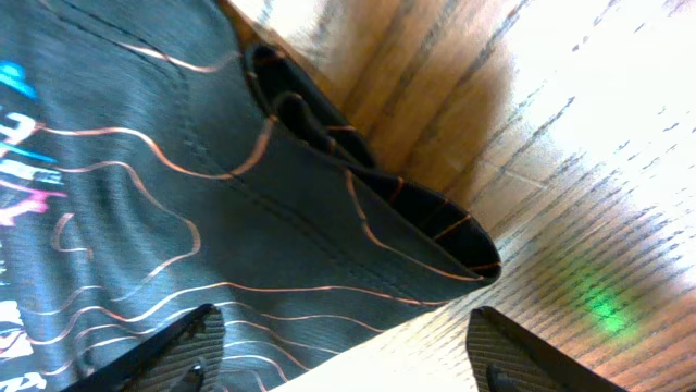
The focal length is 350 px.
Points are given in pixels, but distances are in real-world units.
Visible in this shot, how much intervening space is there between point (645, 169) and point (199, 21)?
97mm

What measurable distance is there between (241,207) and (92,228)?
1.75 inches

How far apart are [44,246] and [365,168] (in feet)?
0.306

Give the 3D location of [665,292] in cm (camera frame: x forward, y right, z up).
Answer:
(9.6, 8.8, -2.7)

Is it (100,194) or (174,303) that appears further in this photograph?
(174,303)

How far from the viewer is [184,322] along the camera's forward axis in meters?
0.078

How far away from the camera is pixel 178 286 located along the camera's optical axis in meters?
0.103

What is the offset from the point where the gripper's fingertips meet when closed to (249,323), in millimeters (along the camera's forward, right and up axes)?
(14, -29, -5)

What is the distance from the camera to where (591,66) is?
66mm

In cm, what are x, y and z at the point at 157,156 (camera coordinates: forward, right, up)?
(7.9, -4.2, 0.9)

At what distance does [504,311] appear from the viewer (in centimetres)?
10.8

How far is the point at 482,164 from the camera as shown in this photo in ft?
0.262

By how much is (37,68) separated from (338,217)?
6.7 cm

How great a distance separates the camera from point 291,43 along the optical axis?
69 mm

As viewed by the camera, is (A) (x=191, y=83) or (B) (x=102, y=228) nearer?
(A) (x=191, y=83)

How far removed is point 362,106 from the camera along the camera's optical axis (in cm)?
7.5

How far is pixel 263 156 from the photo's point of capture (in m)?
0.072

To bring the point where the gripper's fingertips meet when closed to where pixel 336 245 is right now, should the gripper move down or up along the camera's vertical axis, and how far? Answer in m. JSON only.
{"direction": "up", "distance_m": 0.023}

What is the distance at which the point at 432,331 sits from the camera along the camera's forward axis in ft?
0.385

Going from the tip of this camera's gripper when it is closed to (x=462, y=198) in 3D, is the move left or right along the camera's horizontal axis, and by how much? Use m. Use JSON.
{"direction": "right", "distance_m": 0.029}

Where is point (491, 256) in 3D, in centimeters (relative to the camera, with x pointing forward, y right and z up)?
(7.9, 3.3, -1.4)

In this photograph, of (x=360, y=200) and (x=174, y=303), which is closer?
(x=360, y=200)

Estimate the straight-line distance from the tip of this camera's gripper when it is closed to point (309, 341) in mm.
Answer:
20

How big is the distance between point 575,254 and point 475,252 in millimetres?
33
